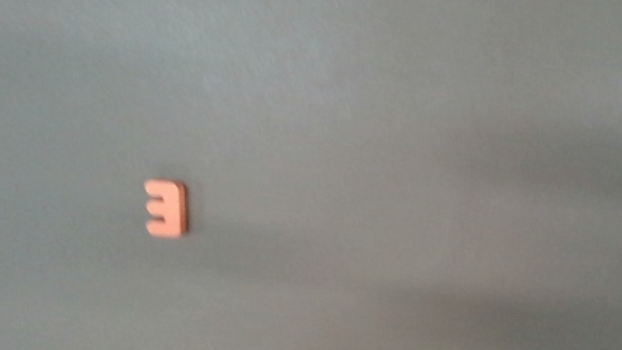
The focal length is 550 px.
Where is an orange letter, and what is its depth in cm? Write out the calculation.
Position in the image: (167, 208)
Edge pixels: (166, 179), (166, 237)
Size in the image = 237 - 179 = 58 px
Real size: about 3.3 cm
Distance from the camera = focal length * real size / size in the image = 550 * 3.3 / 58 = 31.3 cm
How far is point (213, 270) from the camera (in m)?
0.326
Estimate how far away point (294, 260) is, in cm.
31.9
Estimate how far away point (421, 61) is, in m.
0.285
